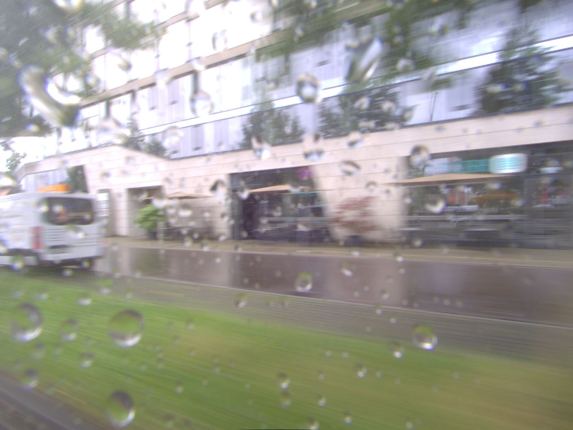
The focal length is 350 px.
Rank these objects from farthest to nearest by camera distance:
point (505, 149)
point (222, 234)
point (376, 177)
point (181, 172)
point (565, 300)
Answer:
1. point (181, 172)
2. point (222, 234)
3. point (376, 177)
4. point (505, 149)
5. point (565, 300)

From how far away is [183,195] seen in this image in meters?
19.4

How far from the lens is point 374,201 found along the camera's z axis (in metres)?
15.9

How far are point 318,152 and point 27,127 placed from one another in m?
12.4

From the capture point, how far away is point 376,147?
15913mm

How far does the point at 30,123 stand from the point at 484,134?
14.5m

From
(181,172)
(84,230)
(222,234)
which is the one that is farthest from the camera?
(181,172)

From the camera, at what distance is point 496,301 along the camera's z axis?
1362cm

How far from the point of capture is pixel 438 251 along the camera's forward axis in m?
13.2

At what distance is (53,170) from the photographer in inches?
1198

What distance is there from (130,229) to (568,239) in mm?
24859

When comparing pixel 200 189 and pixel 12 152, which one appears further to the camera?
pixel 200 189

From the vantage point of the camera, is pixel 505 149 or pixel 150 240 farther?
pixel 150 240

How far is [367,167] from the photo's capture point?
16.1 meters

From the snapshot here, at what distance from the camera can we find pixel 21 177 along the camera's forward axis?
33.9 meters

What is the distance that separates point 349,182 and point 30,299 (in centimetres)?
1332

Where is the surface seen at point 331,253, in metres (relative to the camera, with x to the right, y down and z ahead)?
(1.69, 1.41, 13.23)

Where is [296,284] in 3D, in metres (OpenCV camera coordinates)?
(0.24, 1.60, 8.40)

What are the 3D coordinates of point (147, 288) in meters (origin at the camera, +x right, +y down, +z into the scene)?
(-3.21, 1.62, 7.99)

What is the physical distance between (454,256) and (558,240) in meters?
4.12

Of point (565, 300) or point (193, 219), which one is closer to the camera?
point (565, 300)

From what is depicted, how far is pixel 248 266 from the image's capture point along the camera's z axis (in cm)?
1116

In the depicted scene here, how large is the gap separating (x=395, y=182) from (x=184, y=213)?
43.4ft
